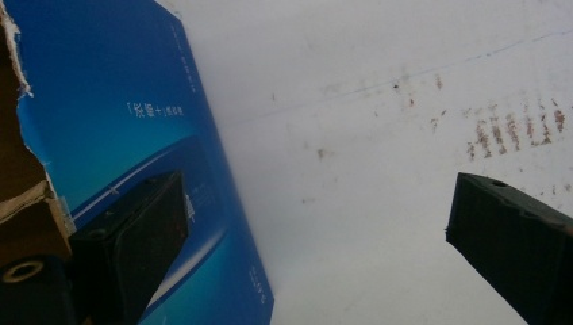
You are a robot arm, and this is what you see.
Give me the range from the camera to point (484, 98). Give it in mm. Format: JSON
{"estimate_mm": 221}
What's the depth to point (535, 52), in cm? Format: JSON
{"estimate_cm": 21.3}
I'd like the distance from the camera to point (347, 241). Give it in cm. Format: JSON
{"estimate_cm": 24.9}
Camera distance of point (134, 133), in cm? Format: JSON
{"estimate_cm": 12.3}
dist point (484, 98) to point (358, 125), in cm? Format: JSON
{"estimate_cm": 9.6}
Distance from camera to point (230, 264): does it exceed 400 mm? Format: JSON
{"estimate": false}
